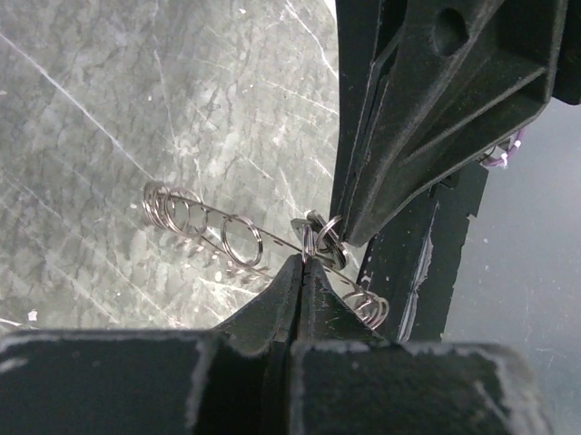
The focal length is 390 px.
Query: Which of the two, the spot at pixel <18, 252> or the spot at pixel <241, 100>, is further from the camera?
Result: the spot at pixel <241, 100>
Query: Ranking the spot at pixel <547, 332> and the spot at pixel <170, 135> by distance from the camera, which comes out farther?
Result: the spot at pixel <547, 332>
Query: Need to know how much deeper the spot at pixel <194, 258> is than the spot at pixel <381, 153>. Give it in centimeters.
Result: 25.1 cm
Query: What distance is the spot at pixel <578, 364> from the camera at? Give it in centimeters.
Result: 48.7 cm
